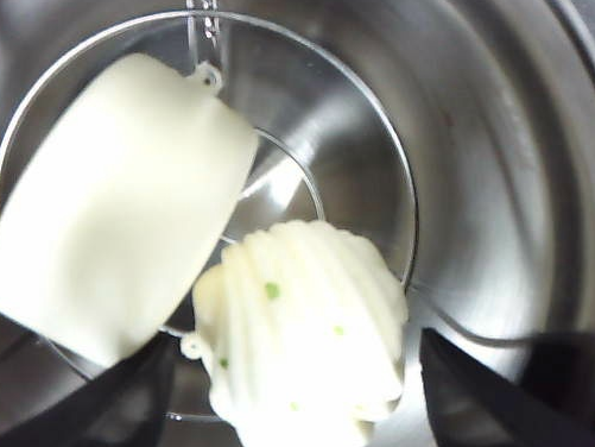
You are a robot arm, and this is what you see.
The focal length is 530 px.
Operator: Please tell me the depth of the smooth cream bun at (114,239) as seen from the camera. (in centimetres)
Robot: 10.0
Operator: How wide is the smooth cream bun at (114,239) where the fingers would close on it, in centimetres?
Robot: 3.7
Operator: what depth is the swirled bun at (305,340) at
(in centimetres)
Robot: 11.4
